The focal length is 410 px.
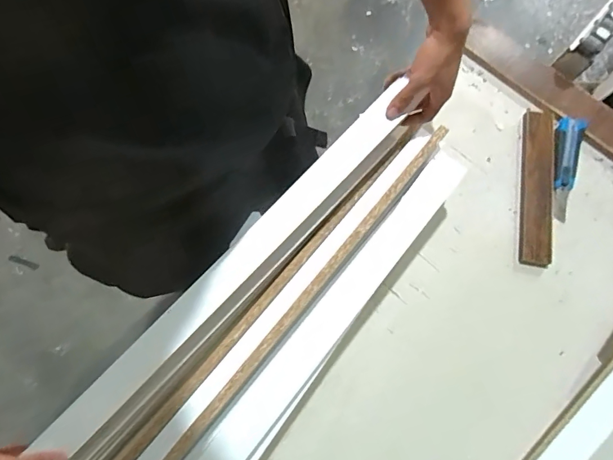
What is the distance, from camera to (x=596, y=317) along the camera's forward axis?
64.3 cm

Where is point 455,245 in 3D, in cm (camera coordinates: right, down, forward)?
(23.6, 2.4, 68.0)

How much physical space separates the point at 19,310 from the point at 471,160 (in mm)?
1466

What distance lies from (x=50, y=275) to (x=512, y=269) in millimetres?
1420

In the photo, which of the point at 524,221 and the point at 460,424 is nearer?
the point at 460,424

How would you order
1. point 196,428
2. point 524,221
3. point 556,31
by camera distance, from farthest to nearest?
point 556,31
point 524,221
point 196,428

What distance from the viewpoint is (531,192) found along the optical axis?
69.9 cm

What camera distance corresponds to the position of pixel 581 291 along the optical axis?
662 mm

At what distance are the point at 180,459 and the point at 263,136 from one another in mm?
398

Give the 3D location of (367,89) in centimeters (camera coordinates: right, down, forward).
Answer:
(23.6, -55.4, 163.1)

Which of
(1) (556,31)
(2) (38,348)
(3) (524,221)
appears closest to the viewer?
(3) (524,221)

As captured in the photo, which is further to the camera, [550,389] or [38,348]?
[38,348]

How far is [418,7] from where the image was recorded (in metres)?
1.692

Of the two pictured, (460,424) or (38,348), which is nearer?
(460,424)

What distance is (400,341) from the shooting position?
641 millimetres

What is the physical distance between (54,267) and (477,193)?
1363mm

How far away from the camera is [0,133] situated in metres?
0.323

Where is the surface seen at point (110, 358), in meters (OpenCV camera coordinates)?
(-0.636, 0.415, 1.298)

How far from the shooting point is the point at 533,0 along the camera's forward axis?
71.36 inches

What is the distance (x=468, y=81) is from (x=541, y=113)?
13.3 cm

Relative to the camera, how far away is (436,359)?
62.9 centimetres

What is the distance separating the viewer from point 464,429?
589mm

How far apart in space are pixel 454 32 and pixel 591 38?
371 mm
